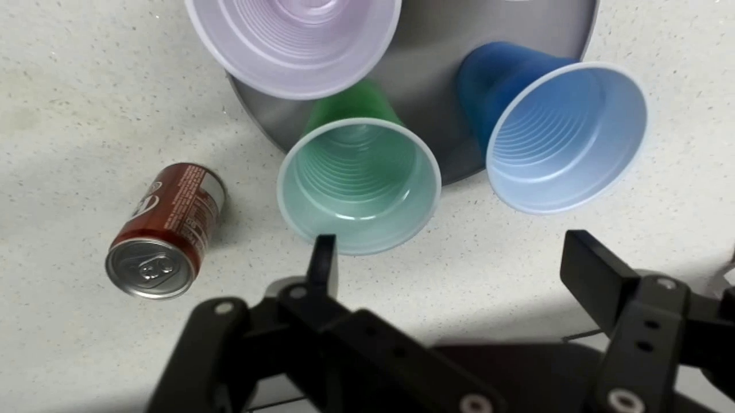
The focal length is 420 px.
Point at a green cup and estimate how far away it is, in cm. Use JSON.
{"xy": [358, 175], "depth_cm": 31.0}
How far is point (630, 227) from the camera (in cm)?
43.1
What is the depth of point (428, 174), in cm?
24.1
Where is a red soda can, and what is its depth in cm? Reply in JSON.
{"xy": [159, 245], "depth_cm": 26.4}
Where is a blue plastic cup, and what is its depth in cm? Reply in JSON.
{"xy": [554, 108], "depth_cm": 28.4}
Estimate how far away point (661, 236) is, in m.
0.441
